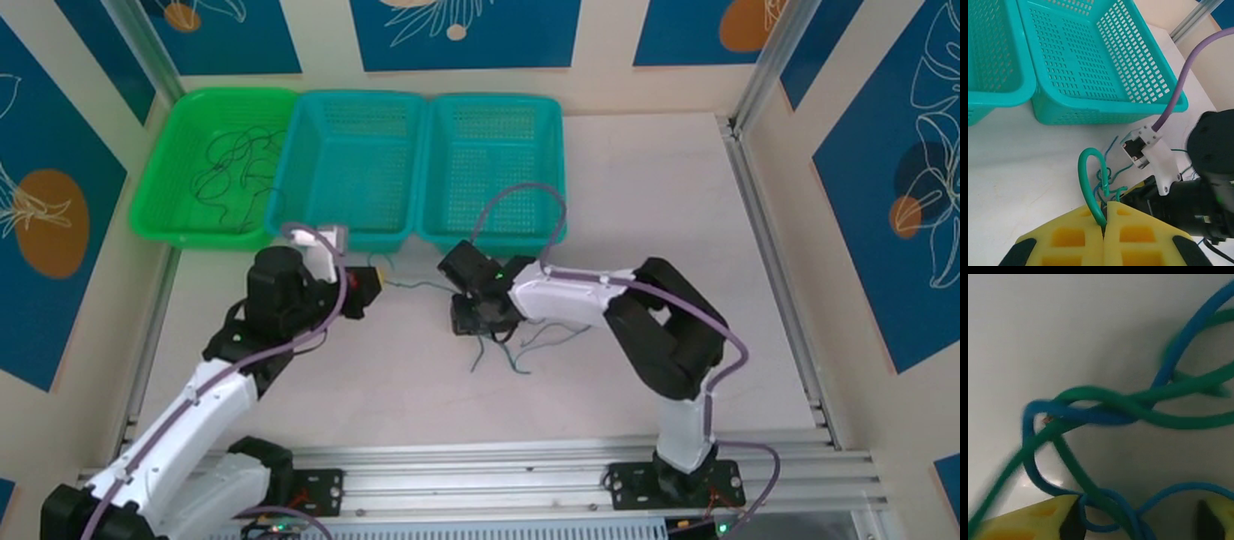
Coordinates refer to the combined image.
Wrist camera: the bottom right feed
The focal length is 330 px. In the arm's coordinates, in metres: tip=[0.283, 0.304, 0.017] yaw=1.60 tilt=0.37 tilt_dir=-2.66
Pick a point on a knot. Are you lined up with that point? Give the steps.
Knot: at (1095, 410)
Where the gripper would land: (1142, 513)
Offset right in the image ≈ -0.011 m
Offset up in the image ≈ 0.030 m
Image right, in the arm's axes = (cos(yaw), sin(yaw)) = (cos(1.60), sin(1.60)) = (-0.029, 1.000)
Image up, in the arm's axes = (-sin(yaw), cos(yaw)) = (-1.000, -0.029)
Move = offset right × image right + offset up × image up = -0.011 × (-0.029, 1.000) + 0.030 × (-1.000, -0.029) = (-0.030, -0.012) m
Goal = tip + move = (0.283, 0.304) + (-0.030, -0.012) = (0.253, 0.292) m
Length of the move = √((-0.030)² + (-0.012)²) = 0.032 m
Lined up (within 0.02 m)? 0.032 ≥ 0.02, so no
